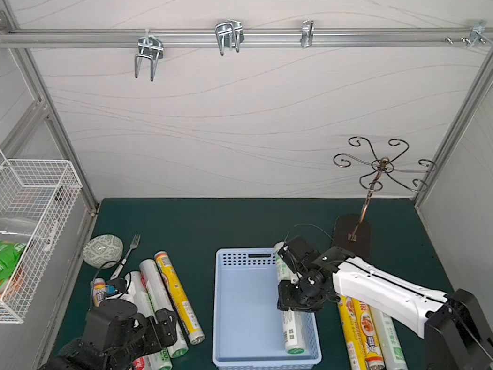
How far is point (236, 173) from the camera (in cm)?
116.4
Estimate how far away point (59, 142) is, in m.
1.028
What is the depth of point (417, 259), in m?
1.089
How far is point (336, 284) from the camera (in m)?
0.617
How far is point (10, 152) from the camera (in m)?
0.787
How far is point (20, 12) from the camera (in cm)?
80.4
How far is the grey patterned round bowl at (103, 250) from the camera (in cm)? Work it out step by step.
Edge pixels: (86, 243), (120, 257)
Real size ≈ 11.0 cm
Size in pixels = sqrt((120 - 86)^2 + (257 - 243)^2) = 37 px
Focal length ≈ 340 px
Depth = focal length * real size / size in pixels = 340 * 11.0 / 37 = 101.1 cm
